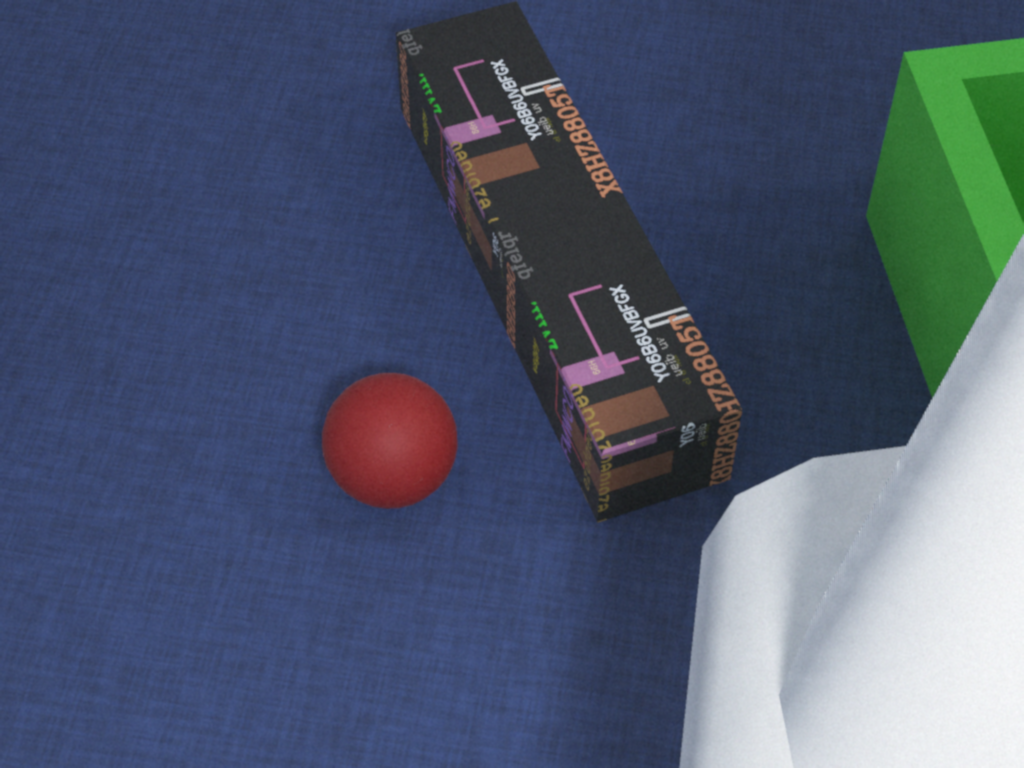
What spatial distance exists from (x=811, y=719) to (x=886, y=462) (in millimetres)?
56

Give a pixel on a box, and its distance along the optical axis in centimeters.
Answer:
(566, 264), 56.8 centimeters

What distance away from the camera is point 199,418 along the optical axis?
581mm

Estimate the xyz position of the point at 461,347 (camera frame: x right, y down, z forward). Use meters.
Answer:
(-0.016, -0.012, 0.598)

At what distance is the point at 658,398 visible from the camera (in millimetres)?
539

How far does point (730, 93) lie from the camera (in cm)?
66.4

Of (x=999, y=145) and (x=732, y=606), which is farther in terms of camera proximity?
(x=999, y=145)

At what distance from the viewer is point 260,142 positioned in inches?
25.58

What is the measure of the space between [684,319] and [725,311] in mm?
53

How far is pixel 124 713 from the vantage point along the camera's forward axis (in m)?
0.522

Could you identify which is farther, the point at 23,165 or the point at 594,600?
the point at 23,165

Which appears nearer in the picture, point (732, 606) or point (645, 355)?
point (732, 606)

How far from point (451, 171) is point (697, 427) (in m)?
0.131

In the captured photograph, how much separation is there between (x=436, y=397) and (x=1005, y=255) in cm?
16.6

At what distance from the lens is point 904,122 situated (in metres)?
0.578

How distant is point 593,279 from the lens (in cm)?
56.5

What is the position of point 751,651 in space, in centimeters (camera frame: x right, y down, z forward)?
(4.1, 4.6, 32.4)

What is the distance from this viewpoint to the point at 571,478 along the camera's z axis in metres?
0.568
